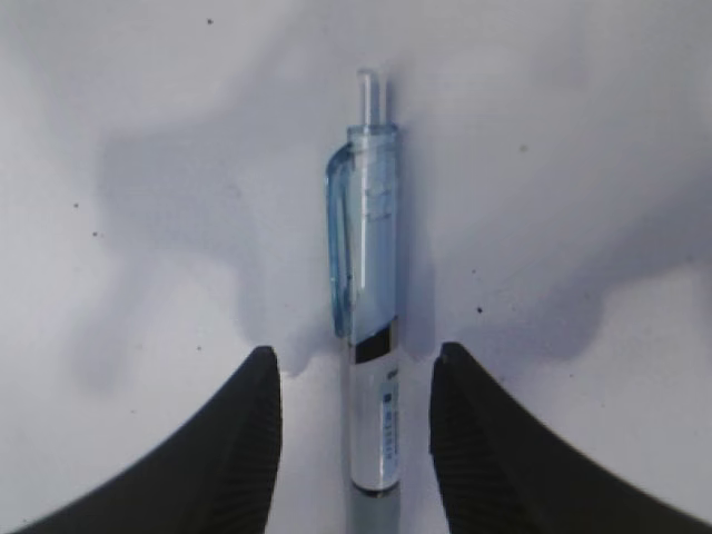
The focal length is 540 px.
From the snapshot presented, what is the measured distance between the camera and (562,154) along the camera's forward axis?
0.119m

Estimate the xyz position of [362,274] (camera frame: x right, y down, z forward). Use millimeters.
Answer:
(1, 6, 119)

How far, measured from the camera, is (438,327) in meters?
0.129

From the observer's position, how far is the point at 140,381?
13.8 centimetres

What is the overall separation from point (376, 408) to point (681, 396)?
72 millimetres

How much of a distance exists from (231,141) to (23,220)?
2.14 inches

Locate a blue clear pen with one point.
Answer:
[366,279]

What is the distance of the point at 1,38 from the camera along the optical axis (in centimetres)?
12.2

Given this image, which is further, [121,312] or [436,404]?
[121,312]

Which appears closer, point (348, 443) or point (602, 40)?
point (602, 40)

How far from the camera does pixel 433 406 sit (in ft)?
0.381

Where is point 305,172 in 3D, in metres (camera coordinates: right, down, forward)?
(-0.012, -0.017, 0.123)

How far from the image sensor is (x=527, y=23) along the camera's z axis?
0.372ft

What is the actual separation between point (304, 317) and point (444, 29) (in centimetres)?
7.1

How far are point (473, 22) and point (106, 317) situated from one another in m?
0.109

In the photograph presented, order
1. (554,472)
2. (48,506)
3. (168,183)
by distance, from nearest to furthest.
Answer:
(554,472), (168,183), (48,506)

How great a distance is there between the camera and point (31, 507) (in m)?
0.149

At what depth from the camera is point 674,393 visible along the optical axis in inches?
5.09
